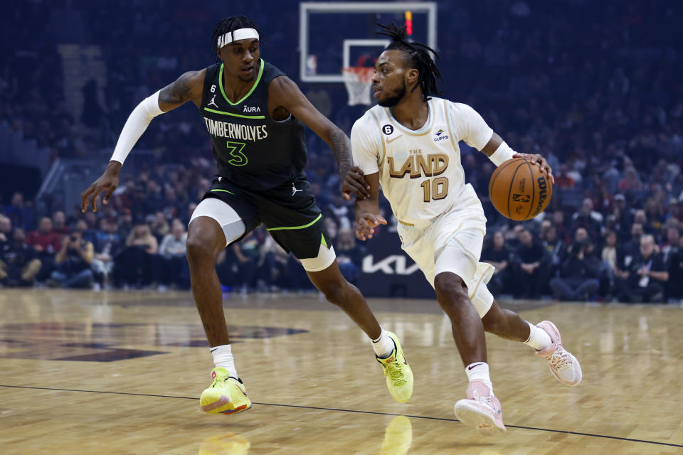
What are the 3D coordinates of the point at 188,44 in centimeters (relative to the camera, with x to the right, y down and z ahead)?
(-361, -432, 2053)

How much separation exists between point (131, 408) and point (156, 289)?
10.5 meters

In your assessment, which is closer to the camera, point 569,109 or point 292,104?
point 292,104

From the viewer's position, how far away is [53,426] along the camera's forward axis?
3969 millimetres

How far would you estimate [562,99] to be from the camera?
745 inches

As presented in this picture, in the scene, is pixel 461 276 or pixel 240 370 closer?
pixel 461 276

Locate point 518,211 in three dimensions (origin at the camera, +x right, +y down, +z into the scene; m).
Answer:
(0.91, -0.08, 4.48)

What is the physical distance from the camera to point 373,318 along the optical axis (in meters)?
5.06

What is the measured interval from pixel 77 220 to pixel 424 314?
7.49m

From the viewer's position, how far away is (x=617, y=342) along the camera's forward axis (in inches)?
318

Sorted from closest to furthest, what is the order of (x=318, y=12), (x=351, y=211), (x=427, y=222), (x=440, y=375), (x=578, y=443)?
1. (x=578, y=443)
2. (x=427, y=222)
3. (x=440, y=375)
4. (x=318, y=12)
5. (x=351, y=211)

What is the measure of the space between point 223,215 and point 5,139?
597 inches

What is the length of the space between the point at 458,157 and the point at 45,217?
1253cm

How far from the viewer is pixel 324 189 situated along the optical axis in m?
16.7

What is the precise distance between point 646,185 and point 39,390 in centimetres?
1299

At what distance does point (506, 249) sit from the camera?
529 inches

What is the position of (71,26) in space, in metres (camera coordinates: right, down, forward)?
(-6.29, -4.68, 20.28)

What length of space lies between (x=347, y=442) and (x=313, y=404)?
0.96 meters

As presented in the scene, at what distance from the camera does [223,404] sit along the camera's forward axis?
13.3 feet

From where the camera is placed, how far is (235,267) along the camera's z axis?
14500 millimetres

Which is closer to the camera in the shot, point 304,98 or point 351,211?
point 304,98

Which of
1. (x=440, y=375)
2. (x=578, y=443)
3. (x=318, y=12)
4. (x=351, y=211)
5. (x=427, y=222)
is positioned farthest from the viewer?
(x=351, y=211)

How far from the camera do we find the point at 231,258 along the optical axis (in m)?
14.5
